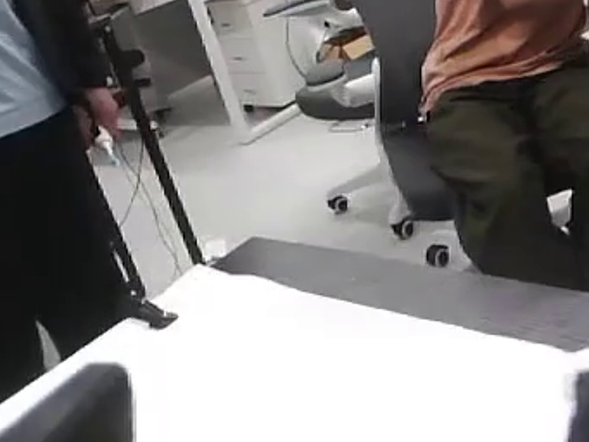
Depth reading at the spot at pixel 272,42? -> 3.52 metres.
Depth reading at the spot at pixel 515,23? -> 1.55 metres.
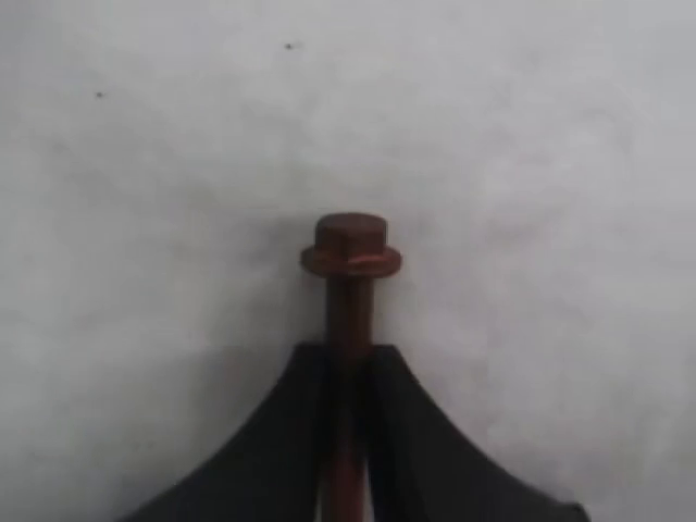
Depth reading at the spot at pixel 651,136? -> 0.12 metres.
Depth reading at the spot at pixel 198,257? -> 0.11 metres.
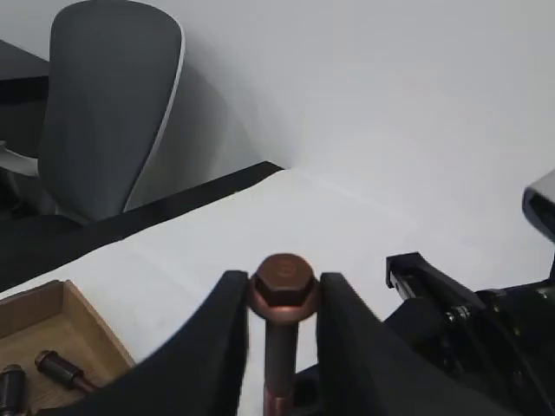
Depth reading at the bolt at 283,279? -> 0.11 metres.
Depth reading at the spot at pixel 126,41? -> 0.84 metres.
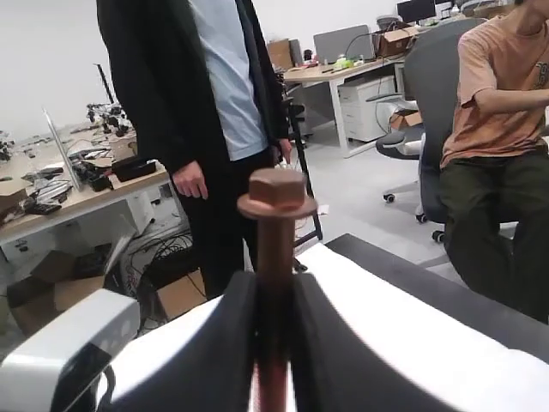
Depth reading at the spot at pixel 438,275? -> 0.69 metres.
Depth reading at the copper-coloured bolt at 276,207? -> 0.10 metres.
